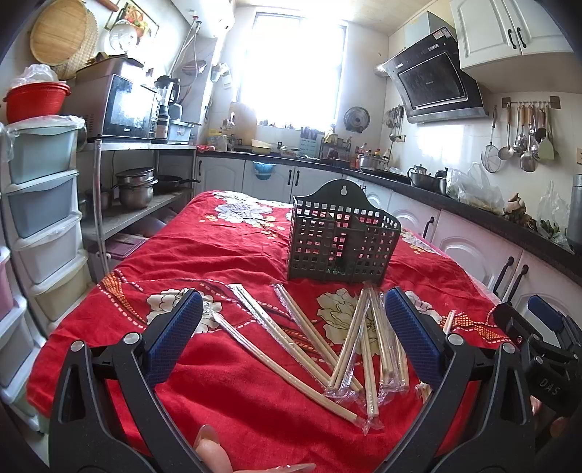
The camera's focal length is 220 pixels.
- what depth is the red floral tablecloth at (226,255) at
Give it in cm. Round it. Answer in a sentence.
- The red floral tablecloth at (226,255) is at a depth of 40 cm.
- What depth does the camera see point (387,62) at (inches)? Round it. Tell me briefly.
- Point (387,62) has a depth from the camera of 53 in.
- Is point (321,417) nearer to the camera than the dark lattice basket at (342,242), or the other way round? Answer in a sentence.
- From the camera's viewpoint, the closer of the dark lattice basket at (342,242) and point (321,417) is point (321,417).
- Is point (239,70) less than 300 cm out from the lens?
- Yes.
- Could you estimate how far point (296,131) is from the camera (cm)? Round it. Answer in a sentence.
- In this image, the depth of point (296,131) is roughly 222 cm.
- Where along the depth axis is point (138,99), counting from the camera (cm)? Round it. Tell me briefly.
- Point (138,99) appears at a camera distance of 73 cm.
